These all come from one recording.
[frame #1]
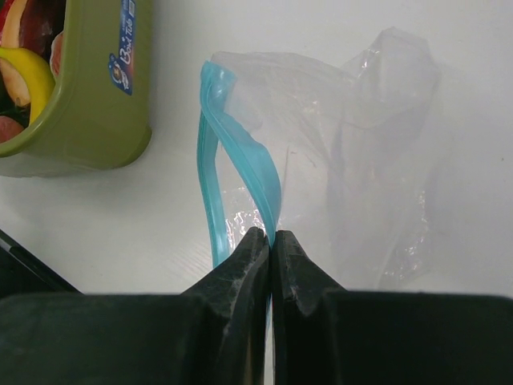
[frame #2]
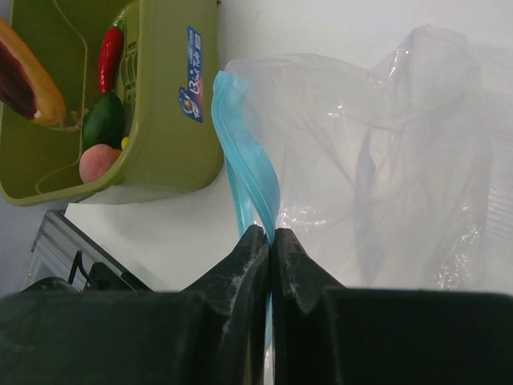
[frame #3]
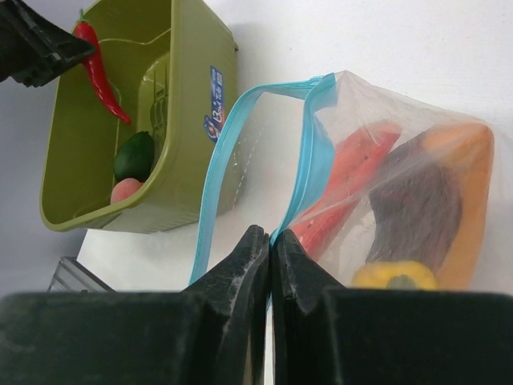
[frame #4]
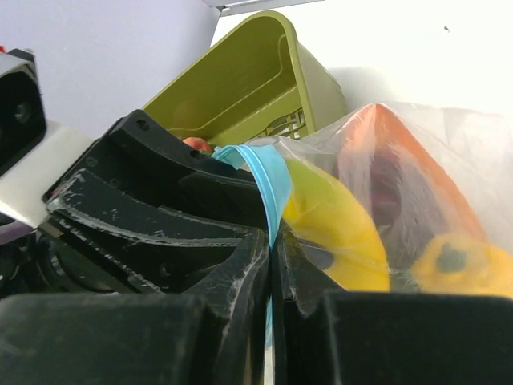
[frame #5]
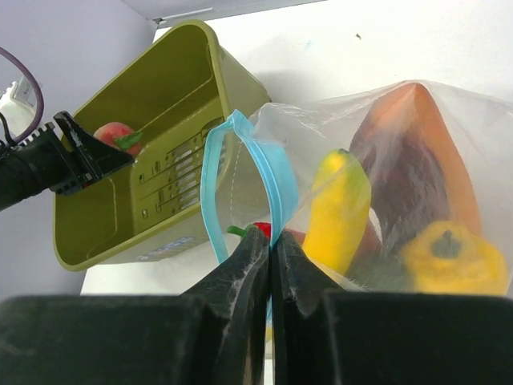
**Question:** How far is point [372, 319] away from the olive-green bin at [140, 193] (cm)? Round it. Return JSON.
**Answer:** {"answer_cm": 70}

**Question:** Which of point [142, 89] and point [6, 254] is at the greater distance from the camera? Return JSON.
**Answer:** {"answer": "point [6, 254]"}

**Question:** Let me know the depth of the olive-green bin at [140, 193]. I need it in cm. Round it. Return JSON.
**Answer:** {"answer_cm": 69}

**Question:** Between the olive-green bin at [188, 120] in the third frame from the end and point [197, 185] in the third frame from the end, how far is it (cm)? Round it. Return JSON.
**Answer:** {"answer_cm": 8}

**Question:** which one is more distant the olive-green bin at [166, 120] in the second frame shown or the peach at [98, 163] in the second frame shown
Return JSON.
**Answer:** {"answer": "peach"}

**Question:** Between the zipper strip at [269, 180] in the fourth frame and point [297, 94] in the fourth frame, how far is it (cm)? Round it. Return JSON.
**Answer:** {"answer_cm": 46}

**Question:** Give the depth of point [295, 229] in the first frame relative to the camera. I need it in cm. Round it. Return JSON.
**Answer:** {"answer_cm": 37}

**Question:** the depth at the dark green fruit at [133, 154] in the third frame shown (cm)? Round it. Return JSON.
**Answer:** {"answer_cm": 58}

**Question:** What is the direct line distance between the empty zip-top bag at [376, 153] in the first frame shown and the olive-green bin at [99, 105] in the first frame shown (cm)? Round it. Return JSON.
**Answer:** {"answer_cm": 29}

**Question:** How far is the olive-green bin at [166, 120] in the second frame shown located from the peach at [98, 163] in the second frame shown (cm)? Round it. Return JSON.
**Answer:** {"answer_cm": 16}

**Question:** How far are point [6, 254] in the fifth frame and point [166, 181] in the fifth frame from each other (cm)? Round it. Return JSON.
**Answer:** {"answer_cm": 33}

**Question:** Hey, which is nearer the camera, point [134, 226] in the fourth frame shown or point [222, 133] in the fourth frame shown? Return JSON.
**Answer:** {"answer": "point [134, 226] in the fourth frame shown"}

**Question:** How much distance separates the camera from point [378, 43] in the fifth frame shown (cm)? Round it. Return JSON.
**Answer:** {"answer_cm": 48}

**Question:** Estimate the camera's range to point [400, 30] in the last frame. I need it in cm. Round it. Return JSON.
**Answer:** {"answer_cm": 46}

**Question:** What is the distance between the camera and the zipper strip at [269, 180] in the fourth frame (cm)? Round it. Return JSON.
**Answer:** {"answer_cm": 13}

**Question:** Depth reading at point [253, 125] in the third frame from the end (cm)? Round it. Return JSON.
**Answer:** {"answer_cm": 53}

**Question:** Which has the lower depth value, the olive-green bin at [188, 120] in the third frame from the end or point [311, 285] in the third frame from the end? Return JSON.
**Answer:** {"answer": "point [311, 285] in the third frame from the end"}

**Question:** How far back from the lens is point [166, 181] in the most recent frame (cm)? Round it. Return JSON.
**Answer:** {"answer_cm": 65}

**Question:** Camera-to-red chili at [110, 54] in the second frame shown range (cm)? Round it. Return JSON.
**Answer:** {"answer_cm": 59}

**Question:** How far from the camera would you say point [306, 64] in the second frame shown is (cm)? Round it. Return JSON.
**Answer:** {"answer_cm": 42}

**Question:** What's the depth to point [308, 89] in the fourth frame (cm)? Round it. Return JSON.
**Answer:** {"answer_cm": 36}

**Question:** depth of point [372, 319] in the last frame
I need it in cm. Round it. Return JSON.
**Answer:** {"answer_cm": 3}

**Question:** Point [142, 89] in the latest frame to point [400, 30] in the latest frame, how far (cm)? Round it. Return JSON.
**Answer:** {"answer_cm": 40}

